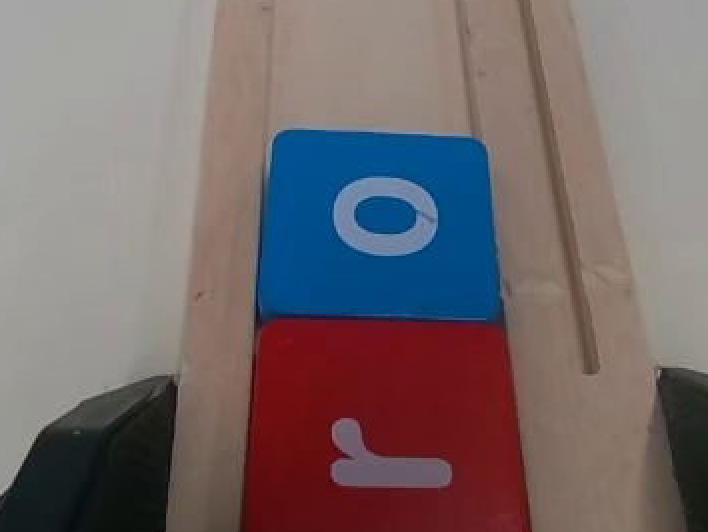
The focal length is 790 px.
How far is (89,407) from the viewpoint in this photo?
0.086 metres

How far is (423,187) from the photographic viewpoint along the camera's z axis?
11.0cm

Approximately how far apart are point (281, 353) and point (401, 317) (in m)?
0.016

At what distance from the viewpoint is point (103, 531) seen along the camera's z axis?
72mm

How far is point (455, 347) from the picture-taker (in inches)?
3.83

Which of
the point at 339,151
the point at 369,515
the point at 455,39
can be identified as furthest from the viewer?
the point at 455,39

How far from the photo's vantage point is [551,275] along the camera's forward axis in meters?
0.112

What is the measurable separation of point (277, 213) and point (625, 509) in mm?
58

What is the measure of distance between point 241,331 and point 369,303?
1.8cm

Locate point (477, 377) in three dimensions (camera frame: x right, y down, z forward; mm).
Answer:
(15, 14, 95)

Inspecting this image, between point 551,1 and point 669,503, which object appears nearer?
point 669,503

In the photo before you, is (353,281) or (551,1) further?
(551,1)

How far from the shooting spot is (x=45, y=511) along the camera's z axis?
0.220 ft

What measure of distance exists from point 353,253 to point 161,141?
0.052m

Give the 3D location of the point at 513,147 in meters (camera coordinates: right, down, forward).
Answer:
(0.025, -0.018, 0.125)

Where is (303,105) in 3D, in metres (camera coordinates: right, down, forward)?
(-0.008, -0.025, 0.127)

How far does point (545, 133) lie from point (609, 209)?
1.7cm

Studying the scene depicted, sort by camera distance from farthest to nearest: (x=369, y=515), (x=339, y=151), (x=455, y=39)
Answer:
(x=455, y=39), (x=339, y=151), (x=369, y=515)

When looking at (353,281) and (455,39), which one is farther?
(455,39)

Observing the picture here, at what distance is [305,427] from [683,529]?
0.047 m

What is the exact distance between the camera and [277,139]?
4.48 inches

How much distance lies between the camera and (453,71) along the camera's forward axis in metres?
0.135

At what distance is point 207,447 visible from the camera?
0.094 m
